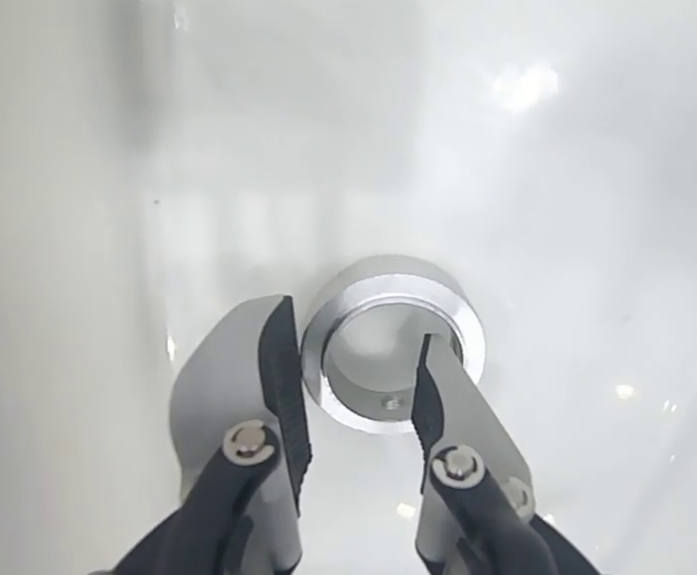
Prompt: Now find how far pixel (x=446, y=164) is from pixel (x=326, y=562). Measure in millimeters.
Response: 156 mm

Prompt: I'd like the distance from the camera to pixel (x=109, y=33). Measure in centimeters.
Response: 10.8 cm

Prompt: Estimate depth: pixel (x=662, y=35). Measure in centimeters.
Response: 11.3 cm

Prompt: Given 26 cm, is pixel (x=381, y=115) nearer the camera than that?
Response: Yes

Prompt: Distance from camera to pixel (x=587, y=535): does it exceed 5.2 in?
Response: Yes

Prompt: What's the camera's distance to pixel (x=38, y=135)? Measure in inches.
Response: 4.5 in

